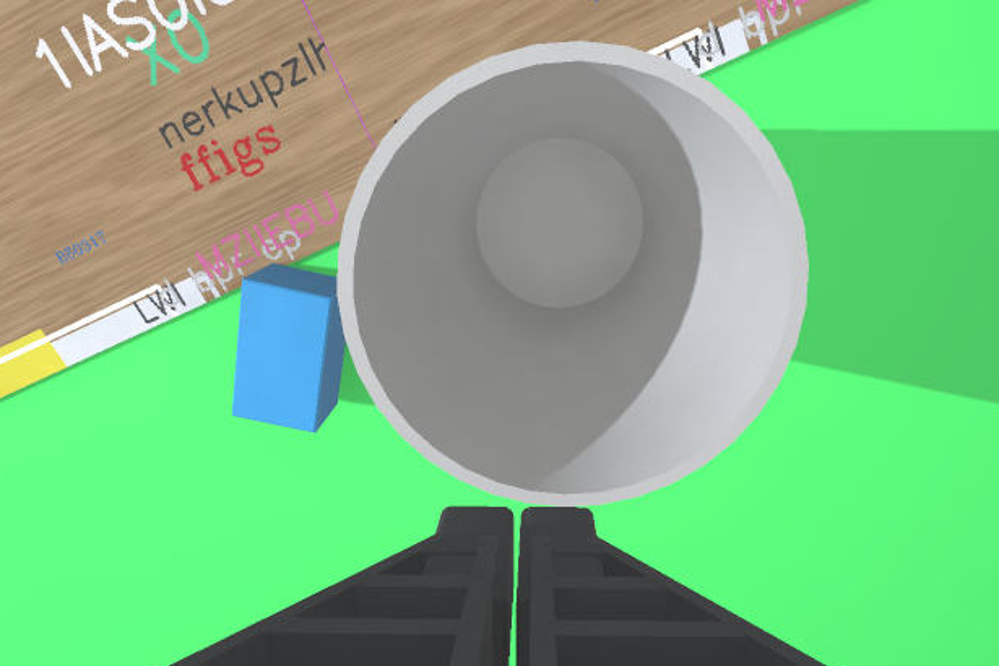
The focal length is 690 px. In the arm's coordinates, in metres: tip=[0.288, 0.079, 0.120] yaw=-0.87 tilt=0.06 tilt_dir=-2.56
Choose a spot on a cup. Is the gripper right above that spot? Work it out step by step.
Cup: pixel (572, 273)
Where the gripper would land: (531, 327)
Offset right in the picture ≈ 0.013 m
Offset up in the picture ≈ 0.012 m
Picture right, in the arm's axes = (cos(yaw), sin(yaw)) = (cos(-0.87), sin(-0.87)) = (0.645, -0.764)
Picture up, in the arm's axes = (-sin(yaw), cos(yaw)) = (0.764, 0.645)
Move = offset right × picture right + offset up × picture up = 0.013 × (0.645, -0.764) + 0.012 × (0.764, 0.645) = (0.018, -0.002) m
New position = tip + move = (0.288, 0.079) + (0.018, -0.002) = (0.306, 0.077) m
Length of the move = √(0.018² + (-0.002)²) = 0.018 m
Lined up (within 0.02 m)? 0.018 < 0.02, so yes
